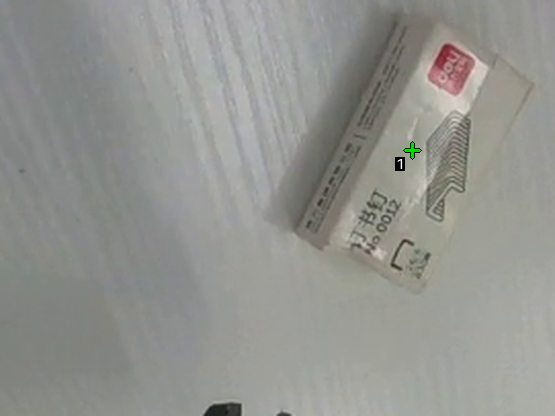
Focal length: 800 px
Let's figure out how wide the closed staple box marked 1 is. Roughly 32 millimeters
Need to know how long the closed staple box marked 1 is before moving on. Roughly 51 millimeters
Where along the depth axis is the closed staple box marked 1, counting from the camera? Roughly 170 millimeters
